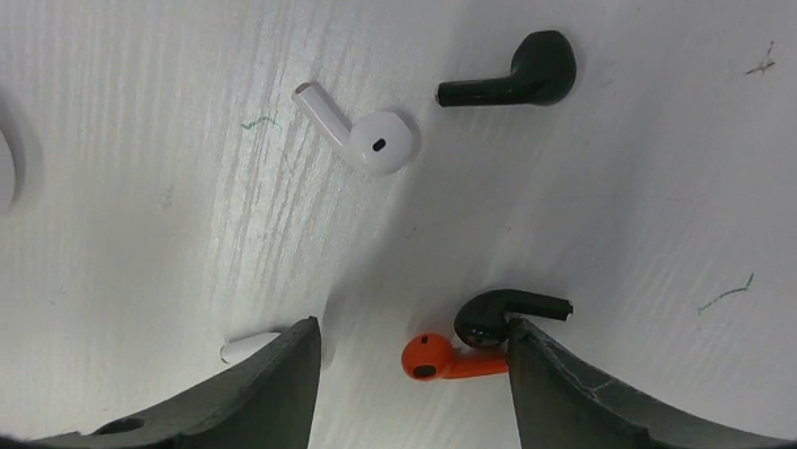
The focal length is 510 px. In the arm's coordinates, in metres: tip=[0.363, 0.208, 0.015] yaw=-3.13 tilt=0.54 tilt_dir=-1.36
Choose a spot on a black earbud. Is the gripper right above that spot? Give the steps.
Black earbud: pixel (481, 327)
Spot straight below the gripper: (414, 322)
Offset right in the picture: about 0.020 m
Offset up in the picture: about 0.004 m
Picture right, in the arm's axes = (cos(yaw), sin(yaw)) = (cos(-3.13), sin(-3.13)) = (-1.000, -0.012)
Picture up, in the arm's axes = (-sin(yaw), cos(yaw)) = (0.012, -1.000)
Move = offset right * picture right + offset up * picture up = 0.020 * (-1.000, -0.012) + 0.004 * (0.012, -1.000) = (-0.020, -0.004) m
Goal = tip + move = (0.363, 0.208) + (-0.020, -0.004) = (0.343, 0.204) m
Distance to move = sqrt((-0.020)^2 + (-0.004)^2) = 0.02040 m
Lined up (within 0.02 m)? 0.02040 >= 0.02, so no
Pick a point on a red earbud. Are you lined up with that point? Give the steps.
Red earbud: pixel (429, 357)
Spot straight below the gripper: (414, 322)
Offset right in the picture: about 0.006 m
Offset up in the picture: about -0.007 m
Picture right, in the arm's axes = (cos(yaw), sin(yaw)) = (cos(-3.13), sin(-3.13)) = (-1.000, -0.012)
Picture up, in the arm's axes = (-sin(yaw), cos(yaw)) = (0.012, -1.000)
Move = offset right * picture right + offset up * picture up = 0.006 * (-1.000, -0.012) + (-0.007) * (0.012, -1.000) = (-0.006, 0.007) m
Goal = tip + move = (0.363, 0.208) + (-0.006, 0.007) = (0.357, 0.215) m
Distance to move = sqrt((-0.006)^2 + 0.007^2) = 0.009 m
Lined up (within 0.02 m)? 0.009 < 0.02, so yes
